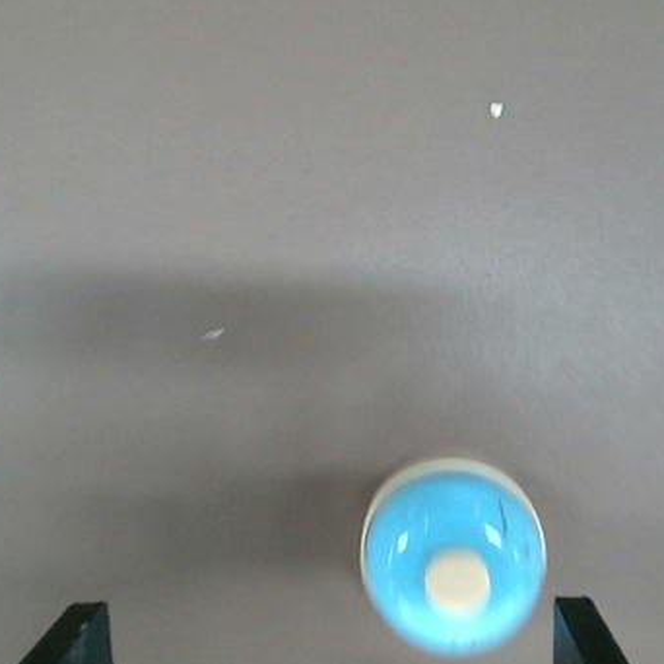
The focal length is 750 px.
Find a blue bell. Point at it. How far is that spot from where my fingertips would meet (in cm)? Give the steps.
Where the fingertips would meet: at (332, 612), depth ≈ 16.4 cm
Blue bell: at (455, 558), depth ≈ 23.0 cm
Ahead = object depth − fingertip depth = 23.0 − 16.4 = 6.6 cm
Right of the fingertips ≈ 3.3 cm
Down from the fingertips ≈ 0.7 cm
Distance = √(ahead² + right² + down²) = √(6.6² + 3.3² + 0.7²) = 7.4 cm
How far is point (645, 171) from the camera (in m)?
0.26
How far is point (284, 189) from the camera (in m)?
0.27
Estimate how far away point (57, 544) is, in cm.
27.3
